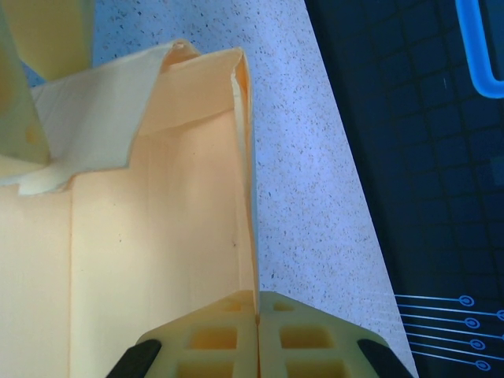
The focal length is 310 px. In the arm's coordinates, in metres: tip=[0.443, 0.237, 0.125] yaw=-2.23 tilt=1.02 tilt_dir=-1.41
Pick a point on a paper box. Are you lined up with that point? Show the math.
Paper box: at (158, 237)
Where the gripper would land if lowered vertically: (150, 292)
Error right in the picture ≈ 0.001 m
Error up in the picture ≈ 0.023 m
Picture right, in the arm's axes = (cos(yaw), sin(yaw)) = (cos(-2.23), sin(-2.23)) = (-0.612, -0.790)
Picture up, in the arm's axes = (-sin(yaw), cos(yaw)) = (0.790, -0.612)
Move = error right * picture right + error up * picture up = 0.001 * (-0.612, -0.790) + 0.023 * (0.790, -0.612) = (0.018, -0.015) m
Goal = tip + move = (0.443, 0.237) + (0.018, -0.015) = (0.461, 0.222) m
Length of the move = sqrt(0.018^2 + (-0.015)^2) = 0.023 m
Lined up (within 0.02 m)? 0.023 >= 0.02, so no
